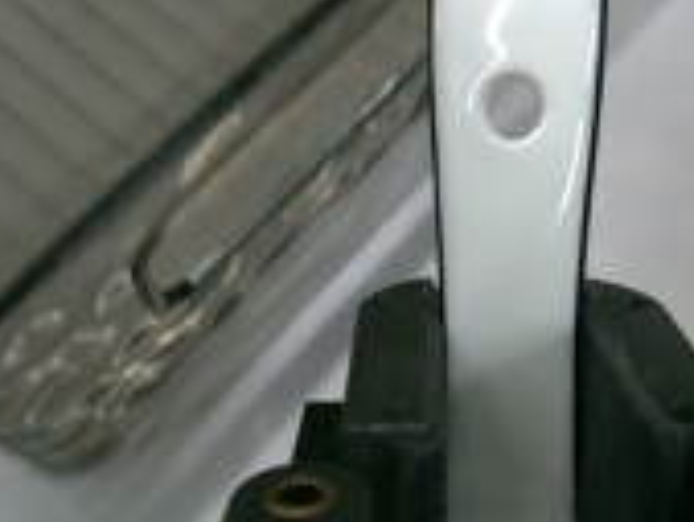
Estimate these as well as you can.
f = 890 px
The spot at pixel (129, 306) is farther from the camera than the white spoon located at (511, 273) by 6 cm.
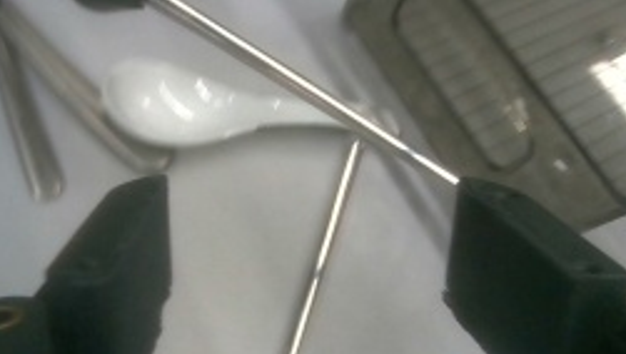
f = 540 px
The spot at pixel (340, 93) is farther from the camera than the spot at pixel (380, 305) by 4 cm.
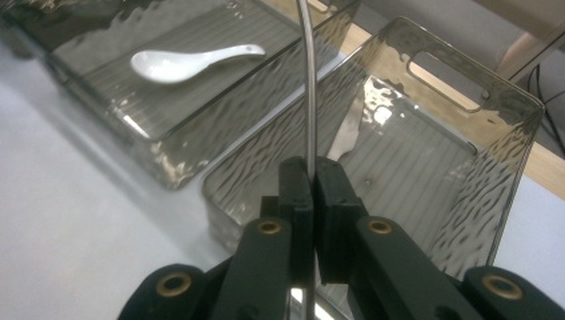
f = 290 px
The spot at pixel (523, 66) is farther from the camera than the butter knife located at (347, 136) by 99 cm.
